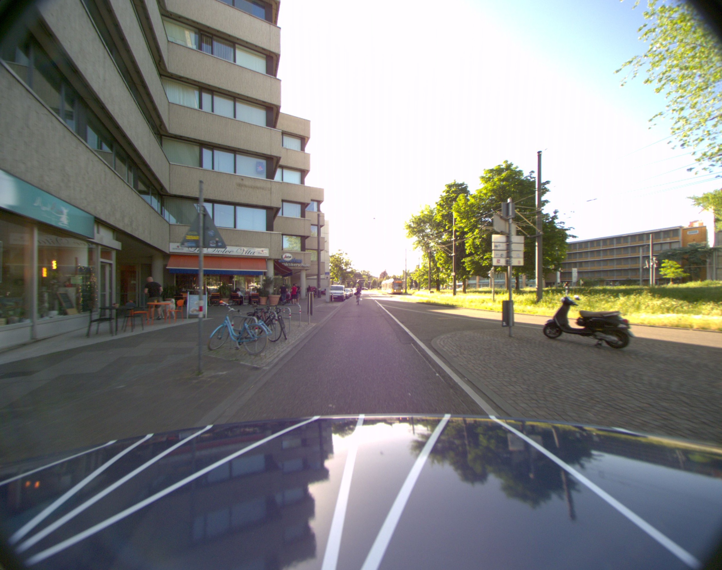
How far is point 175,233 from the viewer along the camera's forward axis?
1640 cm

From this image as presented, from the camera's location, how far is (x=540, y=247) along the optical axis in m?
18.2

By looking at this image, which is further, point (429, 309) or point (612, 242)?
point (612, 242)

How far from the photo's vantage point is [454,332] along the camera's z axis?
9229mm

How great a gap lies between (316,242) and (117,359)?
35402mm

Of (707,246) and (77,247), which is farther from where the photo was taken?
(707,246)

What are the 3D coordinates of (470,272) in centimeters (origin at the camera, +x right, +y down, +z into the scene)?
(1433, -206, 3364)

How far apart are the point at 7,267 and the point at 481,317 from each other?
24527mm

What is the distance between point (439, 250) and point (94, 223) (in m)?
33.0

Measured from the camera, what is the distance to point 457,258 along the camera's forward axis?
3326cm

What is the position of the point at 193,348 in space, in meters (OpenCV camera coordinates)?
(-4.53, 1.63, 6.78)

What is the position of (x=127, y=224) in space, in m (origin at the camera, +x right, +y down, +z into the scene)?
(-9.50, -2.55, 10.25)

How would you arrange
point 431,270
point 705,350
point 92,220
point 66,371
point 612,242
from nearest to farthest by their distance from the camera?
point 66,371 < point 705,350 < point 92,220 < point 431,270 < point 612,242

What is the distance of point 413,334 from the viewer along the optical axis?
8972 mm

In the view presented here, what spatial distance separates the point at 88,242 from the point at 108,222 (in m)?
1.58

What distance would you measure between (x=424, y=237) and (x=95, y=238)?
39.9m

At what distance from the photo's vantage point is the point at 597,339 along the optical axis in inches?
222

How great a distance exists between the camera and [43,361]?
5191 mm

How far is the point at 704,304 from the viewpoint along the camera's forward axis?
42.8ft

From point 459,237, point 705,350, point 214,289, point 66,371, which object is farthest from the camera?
point 459,237

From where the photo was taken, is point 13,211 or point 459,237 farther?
point 459,237

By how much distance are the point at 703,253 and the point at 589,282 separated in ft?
64.6

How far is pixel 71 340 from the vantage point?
678 centimetres
